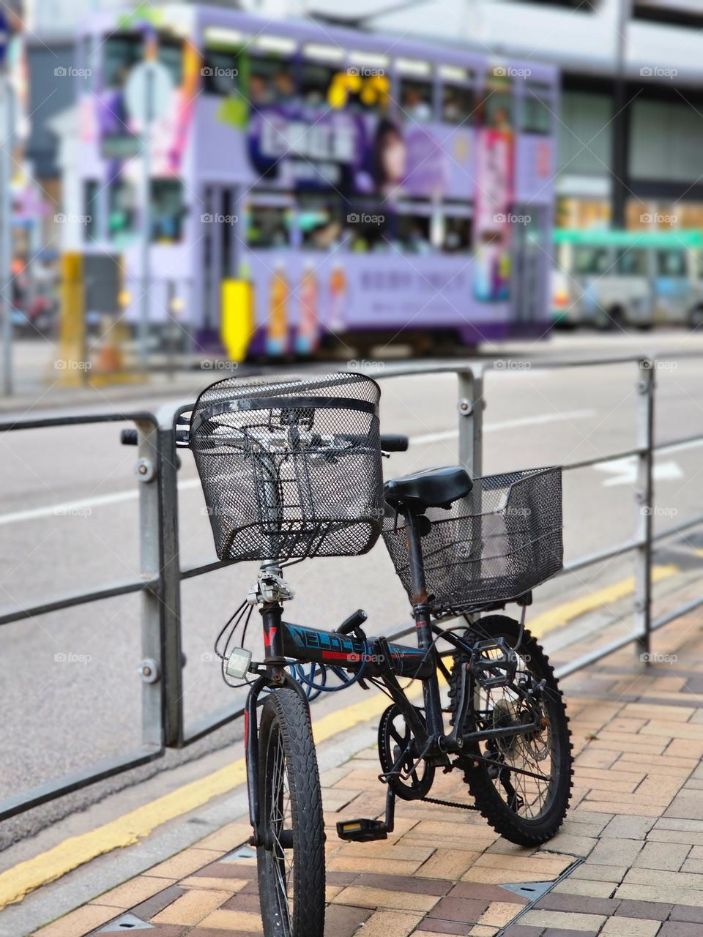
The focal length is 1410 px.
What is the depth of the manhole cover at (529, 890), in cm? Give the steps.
Edge pixels: (499, 887), (553, 884)
Physical span ≈ 12.8 cm
Span in the image = √((553 - 499)² + (887 - 884)²) = 54 px
Distance from the camera = focal length × physical span / span in the image = 1410 × 12.8 / 54 = 334.2 cm
